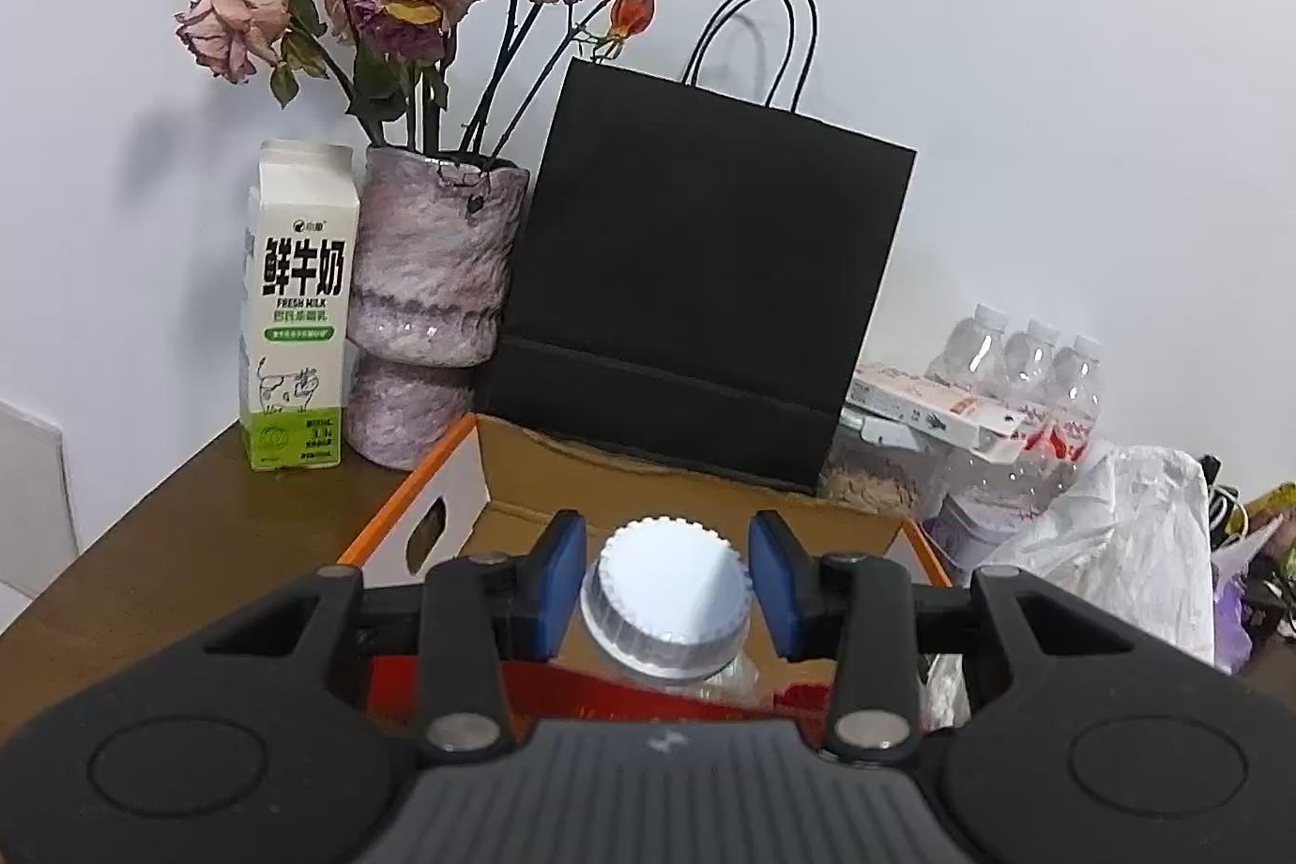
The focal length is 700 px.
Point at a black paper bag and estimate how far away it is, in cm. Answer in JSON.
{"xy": [702, 294], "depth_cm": 48.2}
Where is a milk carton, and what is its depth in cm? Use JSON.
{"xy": [298, 312], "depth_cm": 42.9}
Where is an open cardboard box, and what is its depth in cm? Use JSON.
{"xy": [505, 481], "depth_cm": 48.3}
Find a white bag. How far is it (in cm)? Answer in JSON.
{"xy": [1115, 547], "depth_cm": 14.1}
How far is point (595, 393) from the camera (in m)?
0.497
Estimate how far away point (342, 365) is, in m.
0.464
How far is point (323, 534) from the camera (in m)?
0.402
